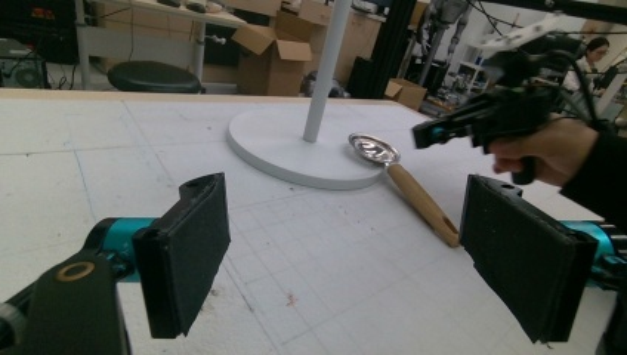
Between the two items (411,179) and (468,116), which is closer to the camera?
(468,116)

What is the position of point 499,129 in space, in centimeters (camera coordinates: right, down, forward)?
(18.5, -4.8, 31.9)

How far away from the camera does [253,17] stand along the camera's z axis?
255.8 centimetres

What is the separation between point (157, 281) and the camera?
65 mm

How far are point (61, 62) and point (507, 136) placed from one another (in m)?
2.33

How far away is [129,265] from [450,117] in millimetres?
347

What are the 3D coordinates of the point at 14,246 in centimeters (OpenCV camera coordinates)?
(-18.4, 4.2, 19.6)

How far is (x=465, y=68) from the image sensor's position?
4233 millimetres

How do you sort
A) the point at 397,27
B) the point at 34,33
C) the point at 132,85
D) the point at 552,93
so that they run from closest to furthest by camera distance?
the point at 552,93, the point at 132,85, the point at 397,27, the point at 34,33

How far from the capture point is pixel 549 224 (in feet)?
0.23

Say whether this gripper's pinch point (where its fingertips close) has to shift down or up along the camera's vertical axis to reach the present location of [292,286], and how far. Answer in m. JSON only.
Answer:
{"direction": "down", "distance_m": 0.067}

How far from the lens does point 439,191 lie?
1.352 ft

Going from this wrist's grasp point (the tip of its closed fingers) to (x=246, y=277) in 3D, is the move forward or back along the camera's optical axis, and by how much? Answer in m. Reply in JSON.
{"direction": "forward", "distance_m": 0.105}

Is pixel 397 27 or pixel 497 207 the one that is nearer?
pixel 497 207

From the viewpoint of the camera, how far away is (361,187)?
36.7 centimetres

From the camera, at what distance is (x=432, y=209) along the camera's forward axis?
329 mm

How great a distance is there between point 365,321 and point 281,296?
58 millimetres

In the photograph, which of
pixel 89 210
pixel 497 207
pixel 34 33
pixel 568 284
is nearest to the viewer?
pixel 568 284

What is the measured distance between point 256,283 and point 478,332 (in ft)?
0.52

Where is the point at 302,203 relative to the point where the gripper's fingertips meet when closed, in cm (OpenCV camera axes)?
(-2.1, 1.8, 20.0)

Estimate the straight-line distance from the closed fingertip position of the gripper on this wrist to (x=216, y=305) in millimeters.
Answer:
127

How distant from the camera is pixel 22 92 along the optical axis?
1.234 feet

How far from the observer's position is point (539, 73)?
1.036ft

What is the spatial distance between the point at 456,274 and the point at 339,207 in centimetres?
12.0

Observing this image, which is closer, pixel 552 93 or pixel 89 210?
pixel 89 210

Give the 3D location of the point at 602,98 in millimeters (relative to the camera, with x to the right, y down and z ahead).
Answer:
(2888, -791, 3184)
